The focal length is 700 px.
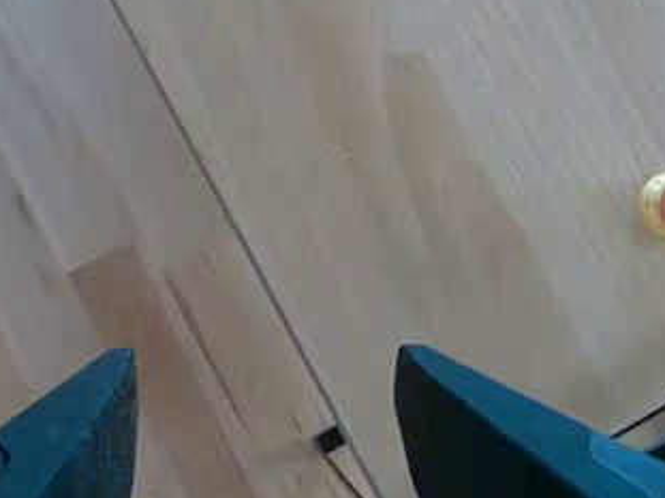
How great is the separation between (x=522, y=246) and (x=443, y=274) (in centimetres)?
3.0

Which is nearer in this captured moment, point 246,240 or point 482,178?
point 246,240

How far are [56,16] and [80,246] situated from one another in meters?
0.126

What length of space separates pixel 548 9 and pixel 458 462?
0.669 ft

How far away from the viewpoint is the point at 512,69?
248 millimetres

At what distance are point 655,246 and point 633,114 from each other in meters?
0.046

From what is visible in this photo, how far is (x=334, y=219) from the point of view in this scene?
0.743ft

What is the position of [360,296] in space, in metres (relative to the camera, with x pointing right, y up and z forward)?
(0.008, -0.015, 0.226)

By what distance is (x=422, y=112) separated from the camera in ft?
0.785

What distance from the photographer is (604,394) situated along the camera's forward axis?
0.242 metres

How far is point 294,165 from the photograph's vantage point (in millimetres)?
225

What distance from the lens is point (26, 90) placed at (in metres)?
0.348

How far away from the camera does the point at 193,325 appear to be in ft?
1.181

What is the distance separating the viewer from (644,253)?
0.822ft

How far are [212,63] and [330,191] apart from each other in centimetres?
5.6

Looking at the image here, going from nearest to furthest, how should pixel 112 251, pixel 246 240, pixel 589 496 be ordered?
pixel 589 496
pixel 246 240
pixel 112 251

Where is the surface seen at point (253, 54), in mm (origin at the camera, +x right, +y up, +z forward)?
(-26, 63, 225)

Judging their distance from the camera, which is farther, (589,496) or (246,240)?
(246,240)

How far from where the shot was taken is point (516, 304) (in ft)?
0.785

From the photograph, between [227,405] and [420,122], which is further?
[227,405]

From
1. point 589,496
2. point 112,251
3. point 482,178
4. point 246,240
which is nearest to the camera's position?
point 589,496

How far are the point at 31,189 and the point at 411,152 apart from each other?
0.213 m

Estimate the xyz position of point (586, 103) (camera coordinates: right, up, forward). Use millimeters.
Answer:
(84, 49, 253)
